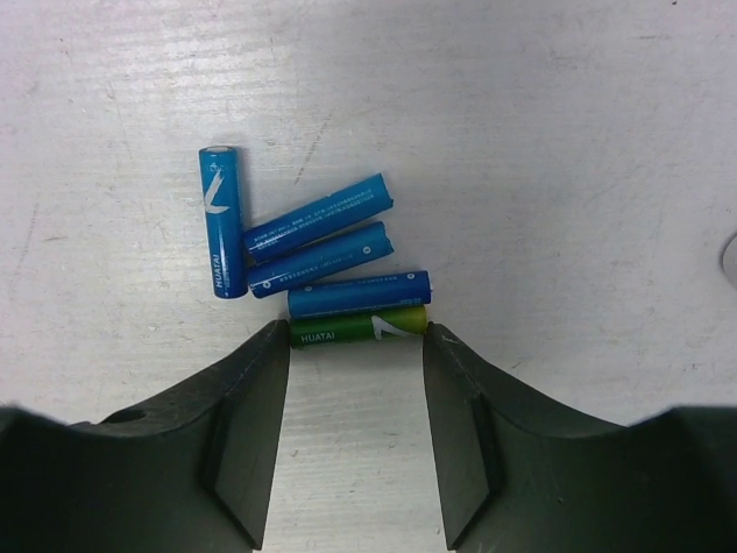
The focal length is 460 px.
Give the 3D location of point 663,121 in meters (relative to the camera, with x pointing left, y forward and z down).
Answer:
(-0.083, 0.128, -0.043)

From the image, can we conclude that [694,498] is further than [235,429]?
No

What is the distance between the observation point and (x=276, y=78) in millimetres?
121

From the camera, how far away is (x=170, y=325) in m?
0.149

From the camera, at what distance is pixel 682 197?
13.7 centimetres

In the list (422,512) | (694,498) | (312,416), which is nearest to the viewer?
(694,498)

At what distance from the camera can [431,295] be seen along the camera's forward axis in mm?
148

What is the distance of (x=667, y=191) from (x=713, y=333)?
5.7cm

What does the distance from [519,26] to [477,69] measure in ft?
0.047

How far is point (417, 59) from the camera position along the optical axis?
12.0 cm

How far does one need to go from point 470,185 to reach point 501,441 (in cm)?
8.4

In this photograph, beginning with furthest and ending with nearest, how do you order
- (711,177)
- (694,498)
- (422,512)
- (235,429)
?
(422,512)
(711,177)
(235,429)
(694,498)

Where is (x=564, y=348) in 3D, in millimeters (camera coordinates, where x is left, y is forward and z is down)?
(-67, 157, 25)

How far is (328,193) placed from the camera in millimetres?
133

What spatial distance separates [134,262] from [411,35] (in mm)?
104

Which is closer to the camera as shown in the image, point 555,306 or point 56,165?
point 56,165

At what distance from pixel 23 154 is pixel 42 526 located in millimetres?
125

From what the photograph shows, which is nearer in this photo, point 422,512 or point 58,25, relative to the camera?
point 58,25

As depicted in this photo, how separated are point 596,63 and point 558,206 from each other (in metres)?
0.039

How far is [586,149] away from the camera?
13.0 centimetres

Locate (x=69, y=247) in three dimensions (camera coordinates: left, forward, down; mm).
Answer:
(91, 138, -9)

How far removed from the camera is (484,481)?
0.243ft

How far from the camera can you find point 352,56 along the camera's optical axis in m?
0.119
